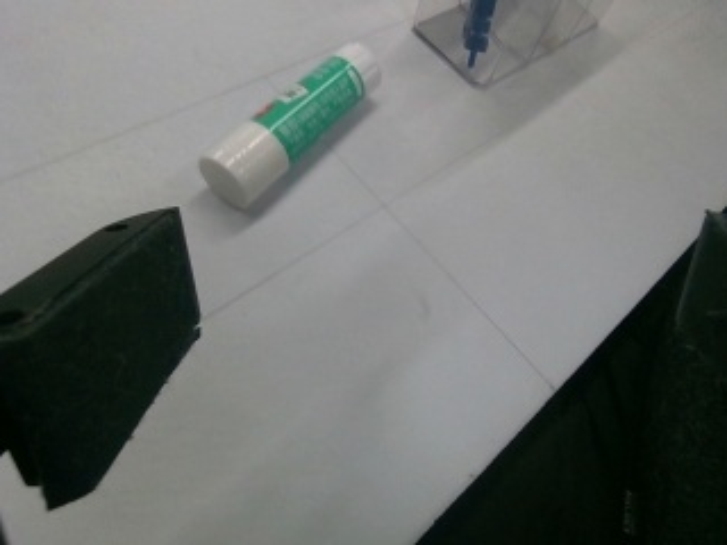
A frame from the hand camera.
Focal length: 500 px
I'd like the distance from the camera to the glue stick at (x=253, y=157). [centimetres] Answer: ~19.2 centimetres
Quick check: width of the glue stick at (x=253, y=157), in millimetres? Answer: ~23 millimetres
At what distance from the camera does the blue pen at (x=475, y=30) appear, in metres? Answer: ~0.253 metres
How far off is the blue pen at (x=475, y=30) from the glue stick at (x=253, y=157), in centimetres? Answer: ~13.9 centimetres
